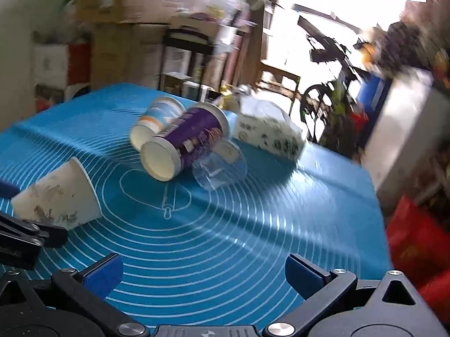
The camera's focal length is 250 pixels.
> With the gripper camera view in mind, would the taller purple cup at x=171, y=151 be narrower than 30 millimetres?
No.
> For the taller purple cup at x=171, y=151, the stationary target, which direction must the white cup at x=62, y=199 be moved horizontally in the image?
Right.
